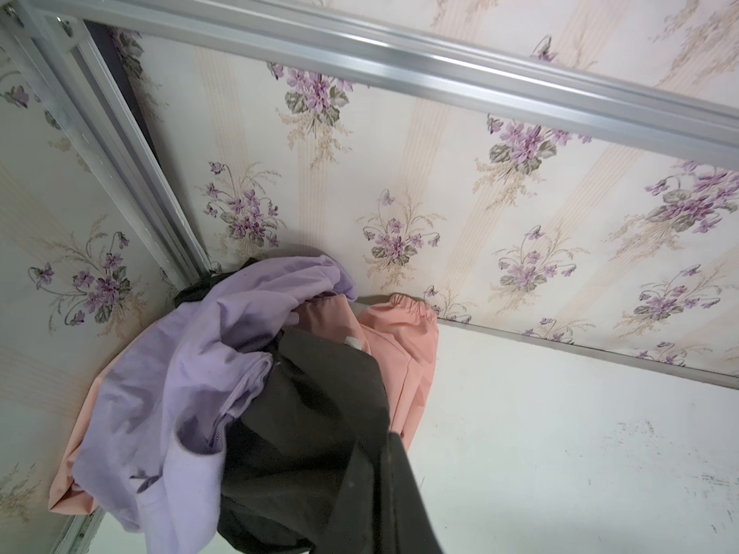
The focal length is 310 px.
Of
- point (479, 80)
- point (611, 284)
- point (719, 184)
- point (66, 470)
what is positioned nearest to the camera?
point (479, 80)

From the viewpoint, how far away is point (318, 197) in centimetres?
43.2

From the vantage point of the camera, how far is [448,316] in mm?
573

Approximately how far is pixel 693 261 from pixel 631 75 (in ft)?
0.972

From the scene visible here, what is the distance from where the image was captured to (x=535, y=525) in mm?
413

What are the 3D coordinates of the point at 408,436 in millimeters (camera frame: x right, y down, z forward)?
(57, 212, 444)

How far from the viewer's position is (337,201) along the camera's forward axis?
432 millimetres

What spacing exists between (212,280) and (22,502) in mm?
310

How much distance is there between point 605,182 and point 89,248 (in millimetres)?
596

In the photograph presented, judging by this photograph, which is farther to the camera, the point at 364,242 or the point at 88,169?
the point at 364,242

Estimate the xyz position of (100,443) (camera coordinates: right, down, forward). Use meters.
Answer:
(-0.269, 0.156, 0.323)

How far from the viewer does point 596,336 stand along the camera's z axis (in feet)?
1.839

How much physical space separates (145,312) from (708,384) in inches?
38.05

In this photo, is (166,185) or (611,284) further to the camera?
(611,284)

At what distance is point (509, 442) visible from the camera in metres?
0.461

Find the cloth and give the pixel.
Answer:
(322, 432)

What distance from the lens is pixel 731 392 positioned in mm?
547

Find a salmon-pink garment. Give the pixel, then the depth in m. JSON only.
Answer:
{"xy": [406, 354], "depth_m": 0.460}

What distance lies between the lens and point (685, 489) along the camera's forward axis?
17.94 inches
